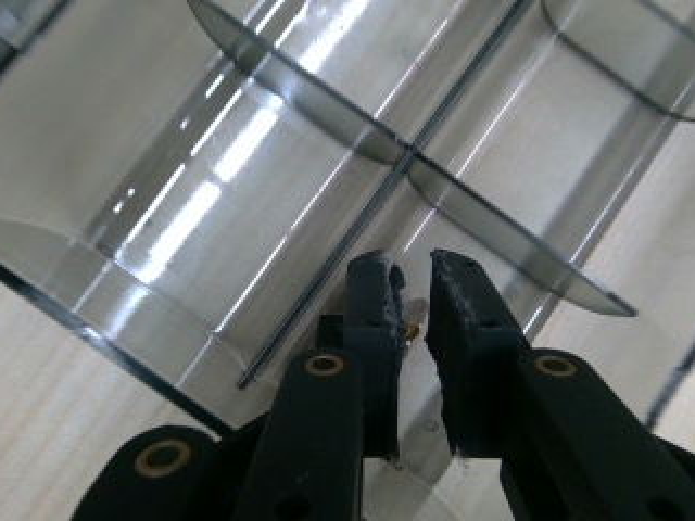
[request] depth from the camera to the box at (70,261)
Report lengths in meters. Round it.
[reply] 0.12 meters or so.
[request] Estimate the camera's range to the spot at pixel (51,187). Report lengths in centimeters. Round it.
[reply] I'd estimate 12 centimeters.
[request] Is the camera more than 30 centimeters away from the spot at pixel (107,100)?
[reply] No
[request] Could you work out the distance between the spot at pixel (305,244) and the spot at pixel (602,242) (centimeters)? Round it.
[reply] Looks like 8 centimeters.
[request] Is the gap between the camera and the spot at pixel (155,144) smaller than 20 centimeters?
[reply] Yes
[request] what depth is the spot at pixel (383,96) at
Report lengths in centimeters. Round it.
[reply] That's 12 centimeters.
